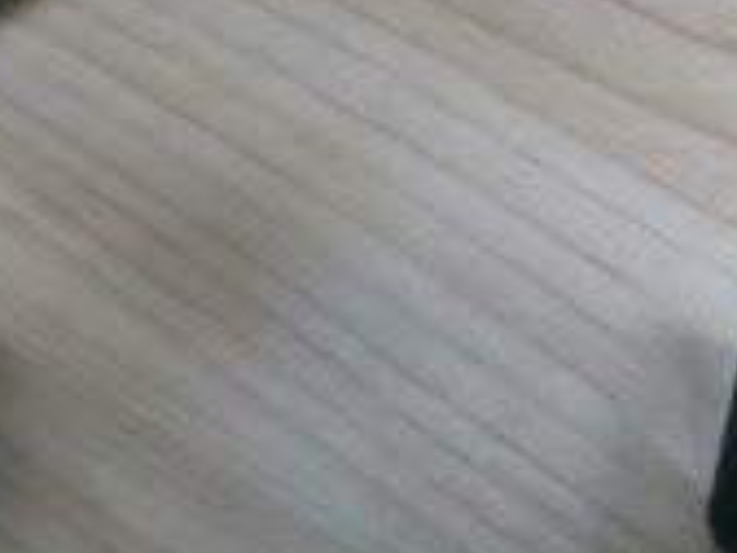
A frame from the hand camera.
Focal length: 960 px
Query: What's the spatial distance between the point at [133, 414] and the point at [480, 256], in meters?
Result: 0.046 m
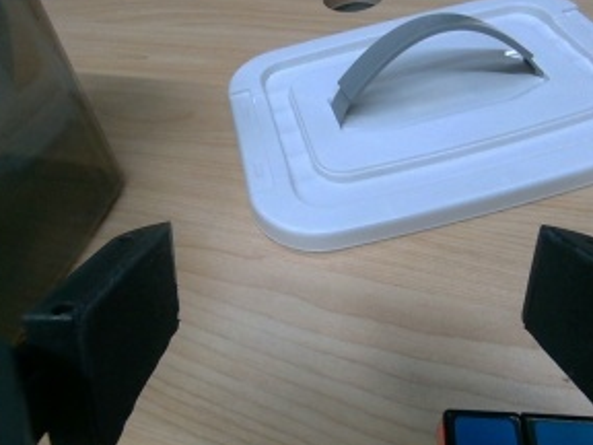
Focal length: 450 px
Query: What's the spatial distance between the point at [38, 141] and the point at [392, 44], in meters?
Result: 0.181 m
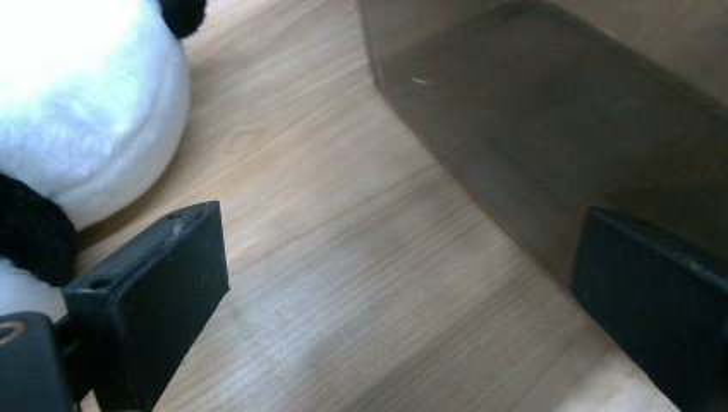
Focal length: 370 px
Query: What's the spatial distance between the point at [260, 342] and the point at [47, 163], in meters?
Result: 0.088 m
